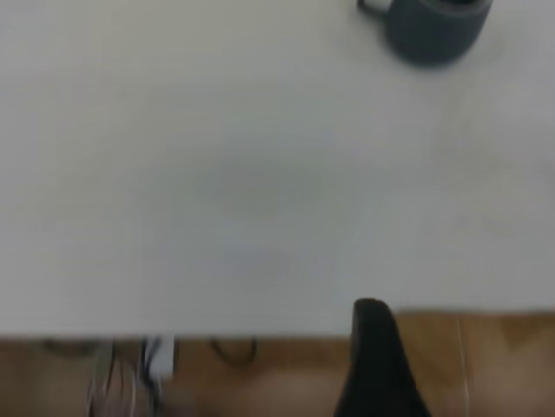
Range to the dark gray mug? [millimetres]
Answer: 505 mm
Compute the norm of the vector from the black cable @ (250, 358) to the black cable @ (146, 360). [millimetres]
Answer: 251 mm
